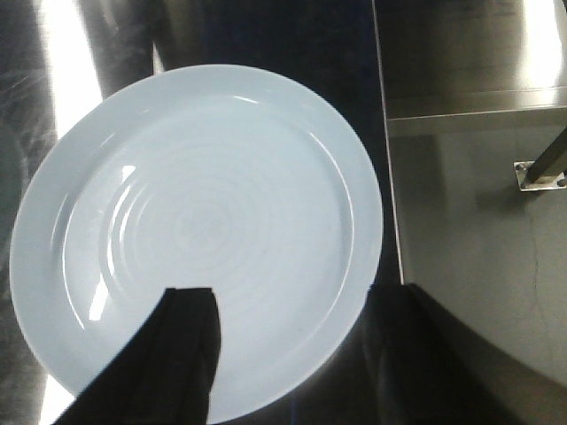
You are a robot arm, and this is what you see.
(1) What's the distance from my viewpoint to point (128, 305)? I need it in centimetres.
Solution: 21.3
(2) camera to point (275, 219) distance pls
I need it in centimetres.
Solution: 22.7
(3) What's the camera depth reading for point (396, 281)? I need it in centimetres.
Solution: 21.5
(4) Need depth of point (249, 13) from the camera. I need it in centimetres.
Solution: 29.6
